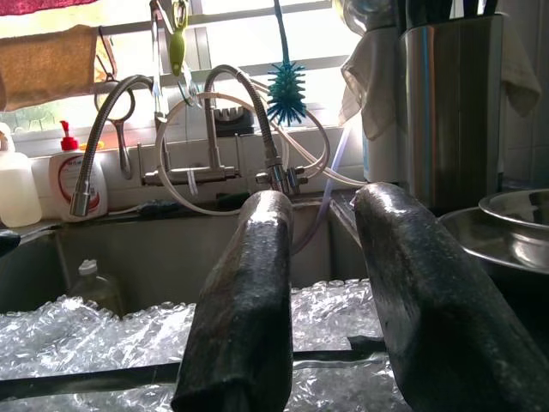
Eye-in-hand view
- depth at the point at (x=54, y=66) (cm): 64.7
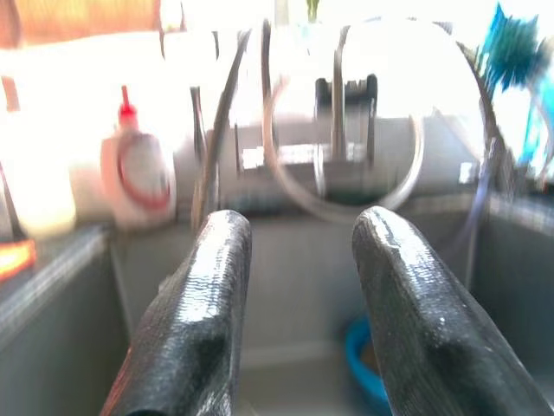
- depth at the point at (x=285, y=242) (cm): 47.2
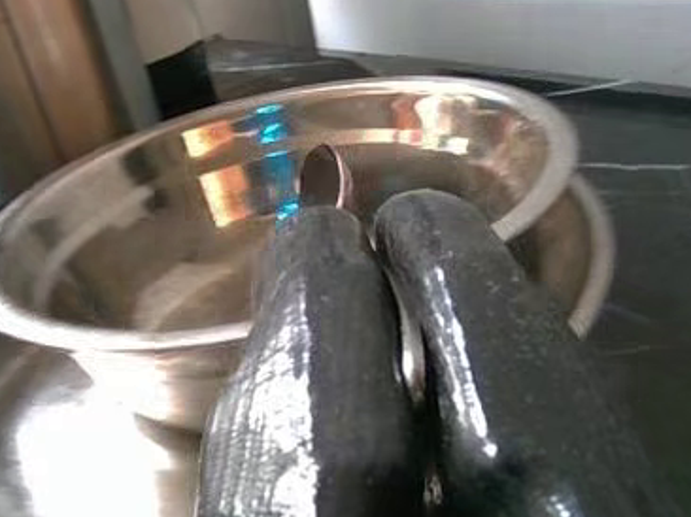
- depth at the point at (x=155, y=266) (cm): 21.2
